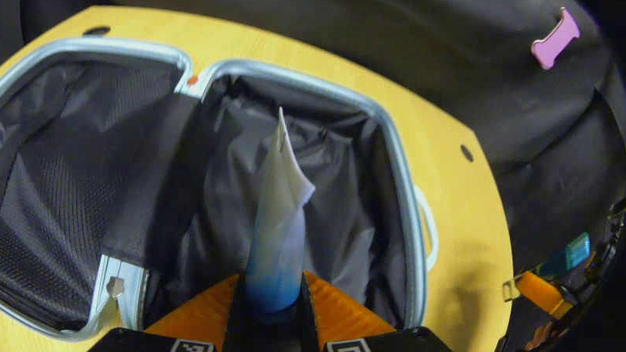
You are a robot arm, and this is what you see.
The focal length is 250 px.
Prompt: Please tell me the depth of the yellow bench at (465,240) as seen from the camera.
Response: 38.2 cm.

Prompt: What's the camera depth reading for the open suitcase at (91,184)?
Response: 13.2 cm.

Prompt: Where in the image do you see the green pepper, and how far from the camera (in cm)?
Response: Can't see any green pepper.

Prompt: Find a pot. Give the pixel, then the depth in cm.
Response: Pot not visible.

